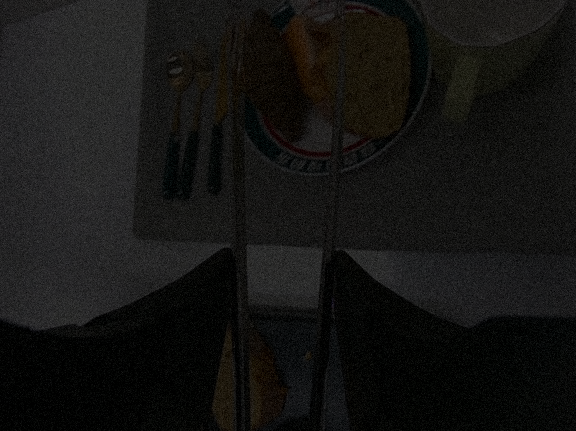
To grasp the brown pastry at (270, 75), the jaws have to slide left.
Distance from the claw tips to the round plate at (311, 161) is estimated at 21 cm.
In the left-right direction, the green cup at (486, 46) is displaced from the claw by 12 cm to the right.
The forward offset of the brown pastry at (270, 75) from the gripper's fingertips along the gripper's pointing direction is 22 cm.
